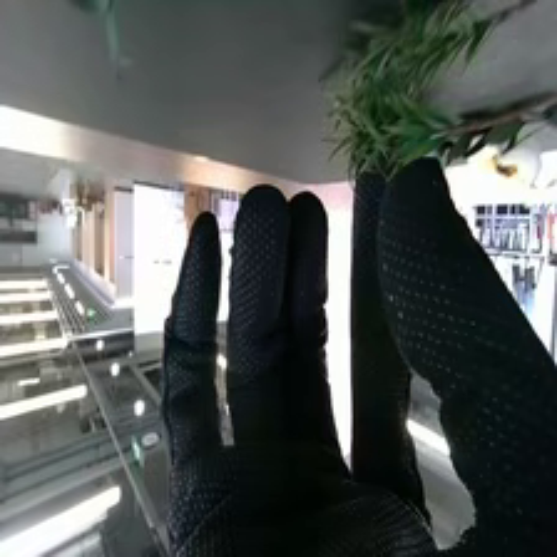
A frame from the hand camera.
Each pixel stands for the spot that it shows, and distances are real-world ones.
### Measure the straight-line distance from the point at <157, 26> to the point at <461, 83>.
They're about 131 mm apart.

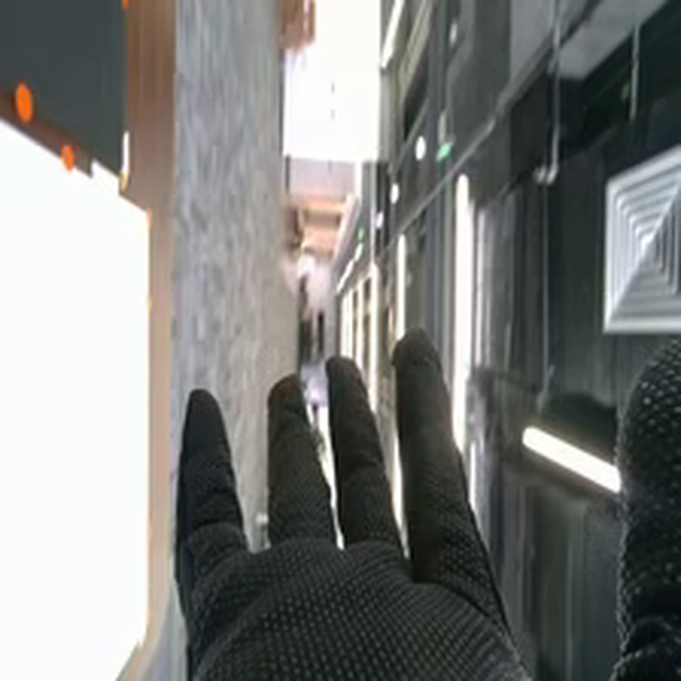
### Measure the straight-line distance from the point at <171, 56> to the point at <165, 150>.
They're about 85 mm apart.

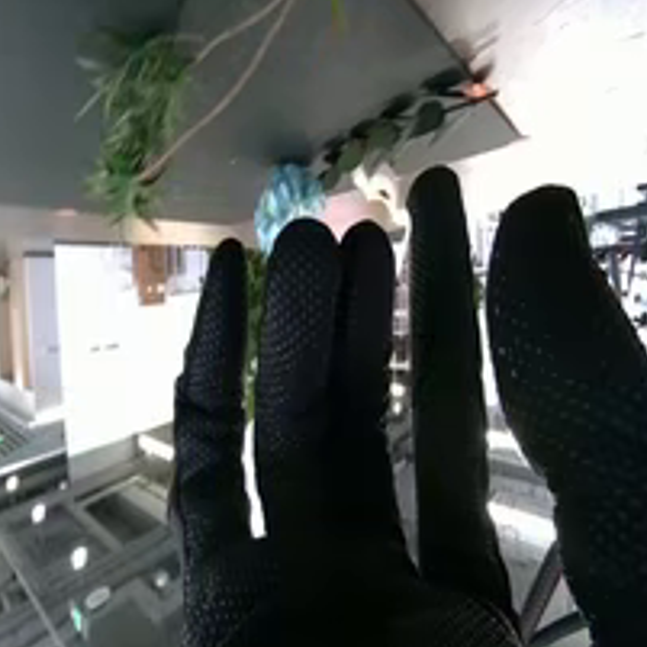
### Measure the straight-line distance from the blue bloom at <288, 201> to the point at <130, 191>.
They're about 93 mm apart.

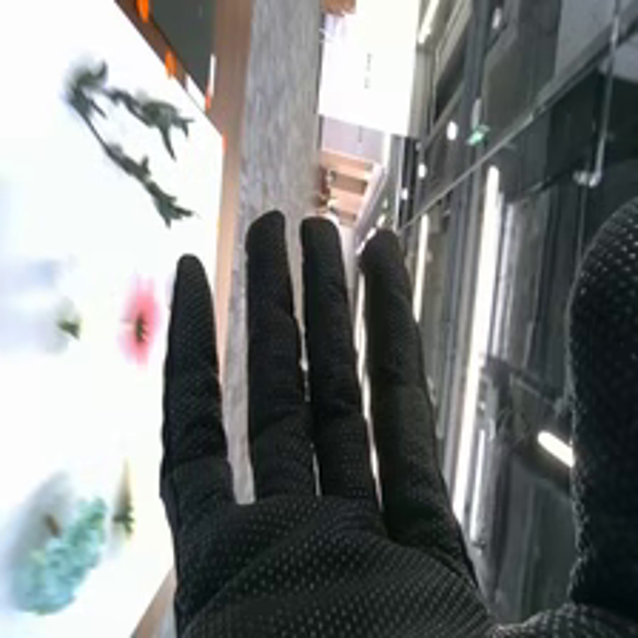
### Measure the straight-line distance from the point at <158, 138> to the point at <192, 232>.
They're about 81 mm apart.

